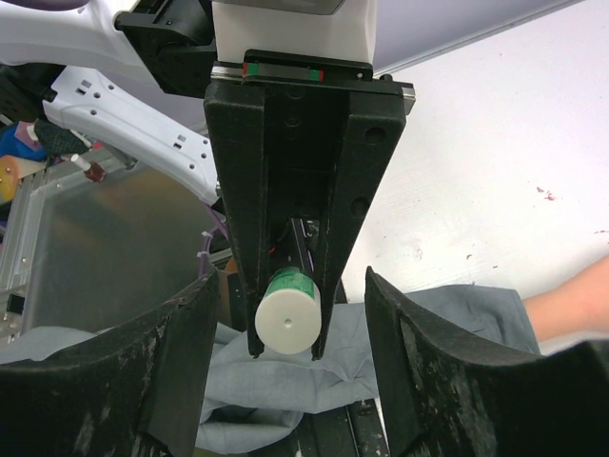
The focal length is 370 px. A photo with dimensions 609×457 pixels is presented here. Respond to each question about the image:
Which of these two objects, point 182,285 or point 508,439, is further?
point 182,285

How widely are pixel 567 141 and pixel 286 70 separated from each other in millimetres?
511

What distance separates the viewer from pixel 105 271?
0.620 meters

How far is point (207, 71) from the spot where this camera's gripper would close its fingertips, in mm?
151

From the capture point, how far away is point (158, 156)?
0.403 m

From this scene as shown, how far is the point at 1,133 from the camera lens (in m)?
1.993

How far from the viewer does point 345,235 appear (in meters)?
0.163

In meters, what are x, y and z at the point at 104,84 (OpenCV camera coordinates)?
(-0.211, -0.152, 0.385)

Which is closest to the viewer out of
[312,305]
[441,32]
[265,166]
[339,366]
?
[312,305]

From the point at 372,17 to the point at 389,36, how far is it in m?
0.592

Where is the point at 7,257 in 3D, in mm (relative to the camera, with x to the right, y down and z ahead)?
(-574, 52, 706)

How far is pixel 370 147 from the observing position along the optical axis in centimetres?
14.1

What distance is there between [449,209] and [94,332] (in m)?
0.554

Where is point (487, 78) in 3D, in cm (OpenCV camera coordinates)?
(28.4, -23.9, 58.2)

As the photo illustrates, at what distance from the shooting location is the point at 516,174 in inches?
19.52

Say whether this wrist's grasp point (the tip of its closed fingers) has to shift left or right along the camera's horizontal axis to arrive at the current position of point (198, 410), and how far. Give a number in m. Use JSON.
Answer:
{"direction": "left", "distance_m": 0.025}

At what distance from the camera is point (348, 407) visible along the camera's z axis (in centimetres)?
42.7

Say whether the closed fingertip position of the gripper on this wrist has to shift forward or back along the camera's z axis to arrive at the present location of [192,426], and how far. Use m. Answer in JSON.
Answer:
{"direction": "back", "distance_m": 0.048}

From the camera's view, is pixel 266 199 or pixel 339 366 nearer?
pixel 266 199

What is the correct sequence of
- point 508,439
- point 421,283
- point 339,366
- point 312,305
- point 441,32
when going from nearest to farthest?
point 508,439, point 312,305, point 339,366, point 421,283, point 441,32

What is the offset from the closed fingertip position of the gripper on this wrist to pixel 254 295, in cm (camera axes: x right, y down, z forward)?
(-1.8, 1.0, 2.0)

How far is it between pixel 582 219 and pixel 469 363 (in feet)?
1.639

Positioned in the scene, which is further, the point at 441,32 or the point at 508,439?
the point at 441,32

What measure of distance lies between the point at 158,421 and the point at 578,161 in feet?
1.874

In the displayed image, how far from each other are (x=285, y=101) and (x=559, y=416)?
129mm

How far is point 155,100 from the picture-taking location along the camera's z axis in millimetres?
678

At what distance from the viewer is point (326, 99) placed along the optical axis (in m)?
0.140
